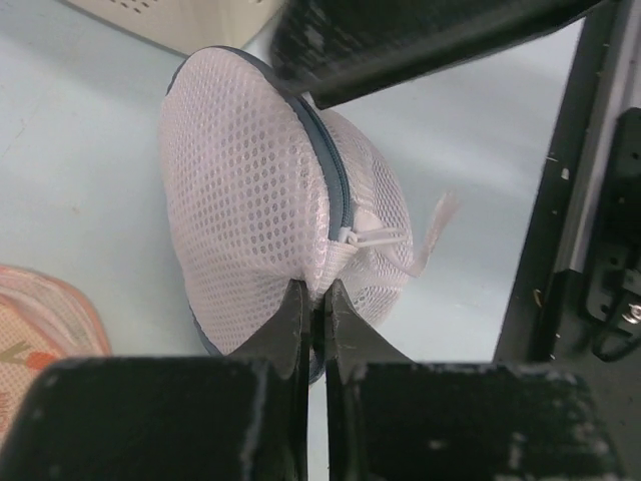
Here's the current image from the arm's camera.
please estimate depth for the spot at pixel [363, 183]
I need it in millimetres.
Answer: 157 millimetres
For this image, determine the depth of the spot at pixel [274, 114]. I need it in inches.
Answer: 5.8 inches
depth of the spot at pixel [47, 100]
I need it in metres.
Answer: 0.300 metres
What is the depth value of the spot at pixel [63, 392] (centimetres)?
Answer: 3.3 centimetres
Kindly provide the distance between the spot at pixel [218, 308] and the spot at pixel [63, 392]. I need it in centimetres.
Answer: 16.1 centimetres
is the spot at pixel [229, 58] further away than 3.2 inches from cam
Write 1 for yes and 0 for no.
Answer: 1
